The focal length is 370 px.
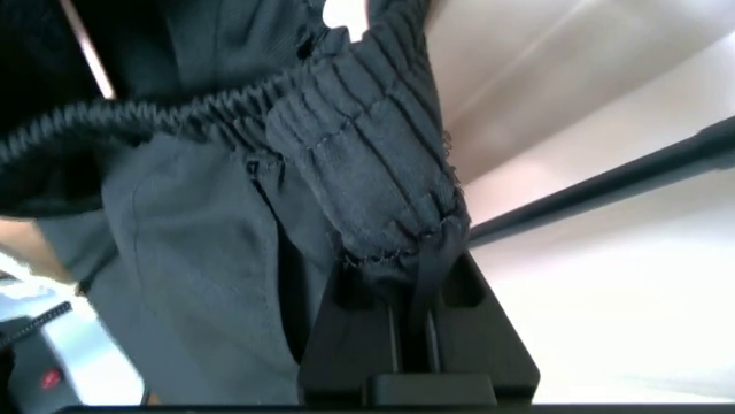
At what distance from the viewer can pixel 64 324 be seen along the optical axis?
2.418 feet

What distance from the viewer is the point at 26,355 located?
707mm

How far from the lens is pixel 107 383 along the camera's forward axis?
0.735m

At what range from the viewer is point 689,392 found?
0.508m

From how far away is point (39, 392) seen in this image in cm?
69.8

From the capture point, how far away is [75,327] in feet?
2.438

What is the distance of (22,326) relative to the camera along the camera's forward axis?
2.339 feet

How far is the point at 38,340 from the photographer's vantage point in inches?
28.20
